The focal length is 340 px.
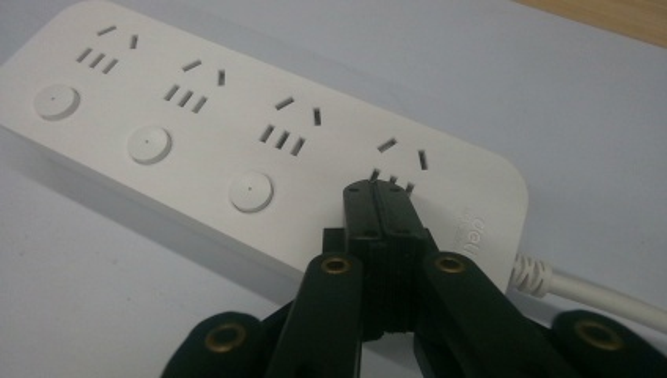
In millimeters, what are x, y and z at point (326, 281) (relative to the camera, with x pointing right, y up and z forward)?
(-1, -18, 67)

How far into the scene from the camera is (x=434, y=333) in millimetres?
68

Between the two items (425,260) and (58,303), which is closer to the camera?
(425,260)

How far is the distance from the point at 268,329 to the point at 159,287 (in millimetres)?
91

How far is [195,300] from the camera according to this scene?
132 mm

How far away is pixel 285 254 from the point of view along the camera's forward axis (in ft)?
0.350

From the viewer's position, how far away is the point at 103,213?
0.144 m

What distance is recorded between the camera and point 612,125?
0.547 feet

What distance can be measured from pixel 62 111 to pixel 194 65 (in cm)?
4.9

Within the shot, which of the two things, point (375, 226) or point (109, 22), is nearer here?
point (375, 226)

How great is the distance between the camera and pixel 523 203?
0.114 meters

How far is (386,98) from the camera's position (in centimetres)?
16.9

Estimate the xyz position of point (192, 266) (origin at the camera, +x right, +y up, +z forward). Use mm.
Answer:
(-56, -31, 136)

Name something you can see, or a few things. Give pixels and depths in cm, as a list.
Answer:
- strip (236, 134): 12.2 cm

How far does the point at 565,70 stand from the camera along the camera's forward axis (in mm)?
178

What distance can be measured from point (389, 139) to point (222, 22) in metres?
0.125

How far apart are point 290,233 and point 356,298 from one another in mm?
50

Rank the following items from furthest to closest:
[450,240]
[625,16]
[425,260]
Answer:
1. [625,16]
2. [450,240]
3. [425,260]
